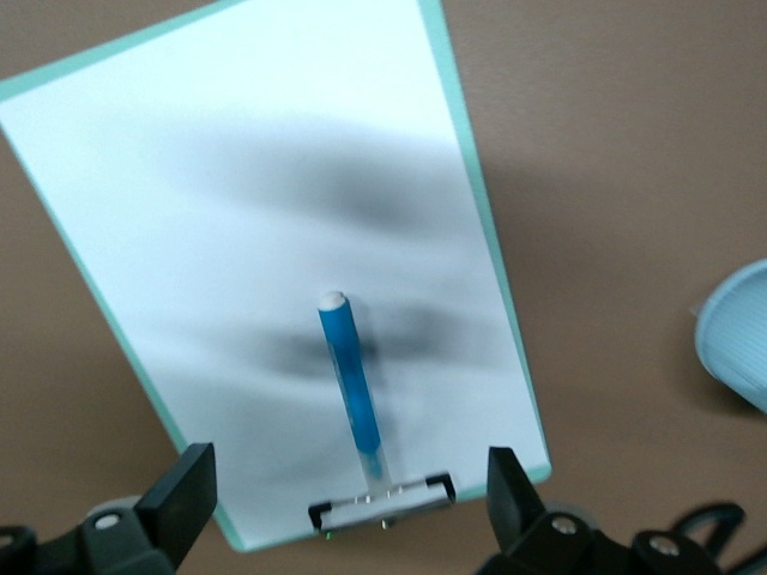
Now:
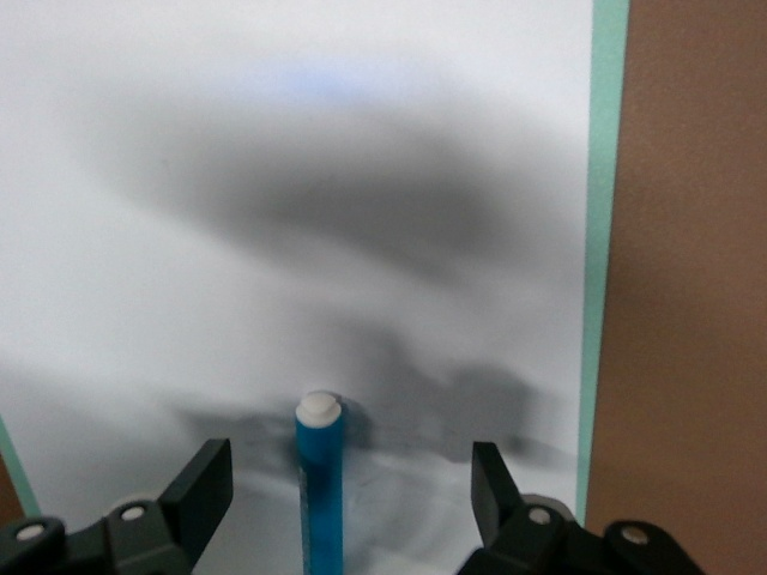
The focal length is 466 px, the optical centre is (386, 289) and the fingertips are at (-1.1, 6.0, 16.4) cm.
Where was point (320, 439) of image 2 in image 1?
[336, 321]
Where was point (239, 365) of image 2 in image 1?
[276, 287]
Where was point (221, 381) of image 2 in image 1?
[267, 301]
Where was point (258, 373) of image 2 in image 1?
[289, 289]
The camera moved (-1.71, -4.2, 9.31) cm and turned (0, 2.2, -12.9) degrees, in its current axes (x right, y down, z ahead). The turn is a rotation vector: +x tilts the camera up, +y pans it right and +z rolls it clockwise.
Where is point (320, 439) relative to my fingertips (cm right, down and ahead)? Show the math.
In image 1: (336, 321)
Lens distortion: small
Corrected for the turn = (336, 321) rotated by (0, -2.2, 12.9) degrees = (312, 307)
Parallax in y = 307 - 439 = -132 px
Pixels from centre = 307 - 289 = 18 px
Depth = (focal length · move down - pixels from centre · move ahead) / parallax = (466 · (-4.2) - 18 · 9.31) / (-132) = (-1957.2 - 167.58) / (-132) = -2124.78 / (-132) = 16.1 cm
Right of the camera = (x - centre x) · depth / focal length = (320 - 386) · 16.1 / 466 = -2.3 cm
Down from the camera = (y - centre y) · depth / focal length = (439 - 289) · 16.1 / 466 = 5.2 cm
From the fingertips = (right, down, depth) - fingertips = (-2.3, 5.2, 16.1) - (-1.1, 6.0, 16.4) = (-1.2, -0.8, -0.3) cm
Is that point where the fingertips would close? yes
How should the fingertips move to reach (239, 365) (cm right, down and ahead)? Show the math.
In image 1: (276, 287)
Lens distortion: small
Corrected for the turn = (276, 287) rotated by (0, -2.2, 12.9) degrees = (260, 260)
Parallax in y = 260 - 365 = -105 px
Pixels from centre = 260 - 289 = -29 px
Depth = (focal length · move down - pixels from centre · move ahead) / parallax = (466 · (-4.2) - (-29) · 9.31) / (-105) = (-1957.2 - (-269.99)) / (-105) = -1687.21 / (-105) = 16.1 cm
Right of the camera = (x - centre x) · depth / focal length = (239 - 386) · 16.1 / 466 = -5.1 cm
Down from the camera = (y - centre y) · depth / focal length = (365 - 289) · 16.1 / 466 = 2.6 cm
From the fingertips = (right, down, depth) - fingertips = (-5.1, 2.6, 16.1) - (-1.1, 6.0, 16.4) = (-4.0, -3.4, -0.3) cm
Is that point where the fingertips would close? no
